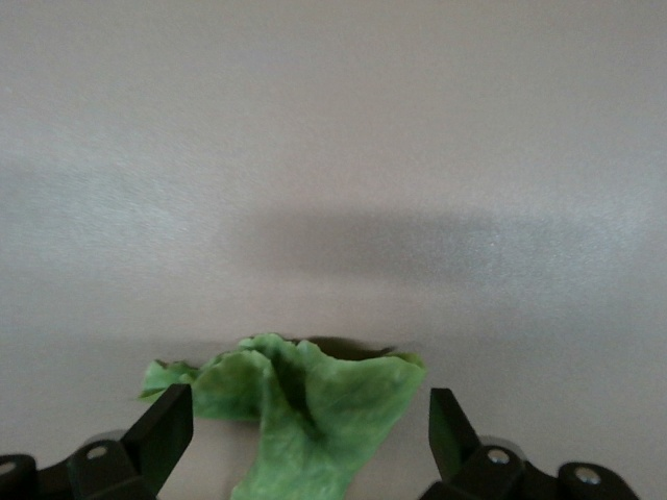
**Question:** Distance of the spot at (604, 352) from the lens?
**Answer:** About 20.5 cm.

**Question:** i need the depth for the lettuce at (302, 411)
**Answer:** About 17.5 cm.

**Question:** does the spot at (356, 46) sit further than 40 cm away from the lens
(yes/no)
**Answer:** No.

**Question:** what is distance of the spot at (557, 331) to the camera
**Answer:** About 20.1 cm.

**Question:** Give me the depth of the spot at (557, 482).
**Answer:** About 9.9 cm.

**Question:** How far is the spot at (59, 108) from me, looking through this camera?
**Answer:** About 17.1 cm.

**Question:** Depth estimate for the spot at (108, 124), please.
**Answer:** About 17.3 cm.

